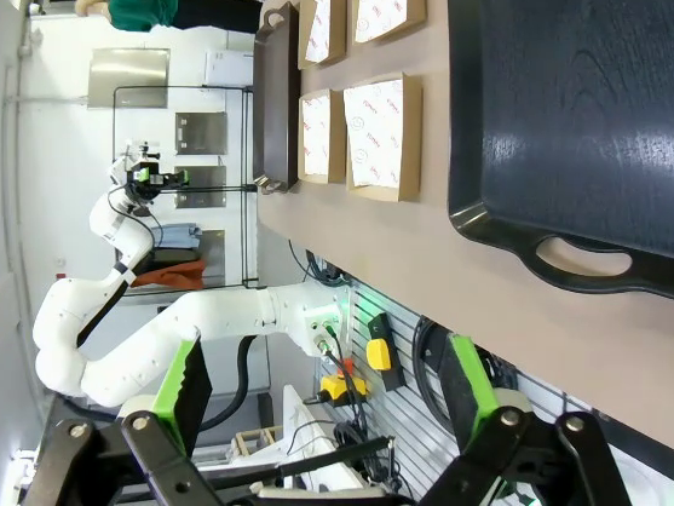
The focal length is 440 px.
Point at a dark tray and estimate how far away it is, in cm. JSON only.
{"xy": [271, 161], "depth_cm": 94.8}
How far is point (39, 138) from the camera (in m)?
3.33
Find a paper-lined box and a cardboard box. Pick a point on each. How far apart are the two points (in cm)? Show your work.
Paper-lined box: pixel (384, 107), depth ≈ 50.4 cm
Cardboard box: pixel (322, 4), depth ≈ 64.3 cm
Offset in the image plane ≈ 22.6 cm
Depth offset = 64.3 − 50.4 = 13.9 cm
Distance = √(offset in the image plane² + depth offset²) = √(22.6² + 13.9²) = 26.5 cm
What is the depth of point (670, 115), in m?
0.21
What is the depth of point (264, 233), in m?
4.08
